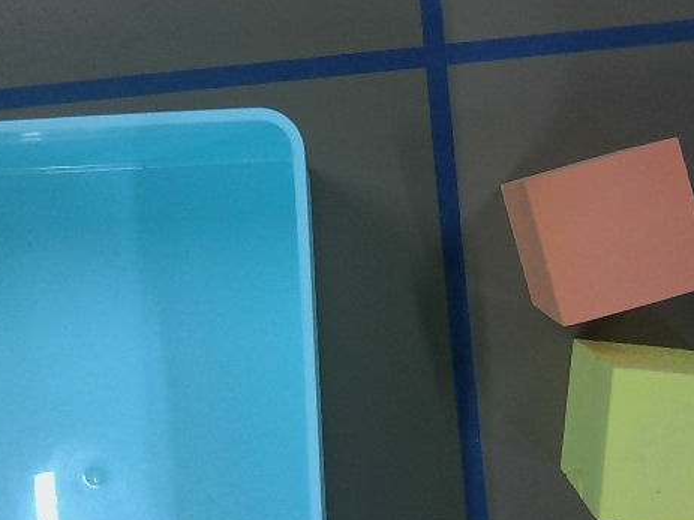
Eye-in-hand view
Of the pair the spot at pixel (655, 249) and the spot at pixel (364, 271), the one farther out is the spot at pixel (364, 271).
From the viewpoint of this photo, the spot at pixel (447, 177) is 0.330 m away.
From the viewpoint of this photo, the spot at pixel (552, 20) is 0.321 m away.
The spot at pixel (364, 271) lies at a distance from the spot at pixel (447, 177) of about 0.060 m.
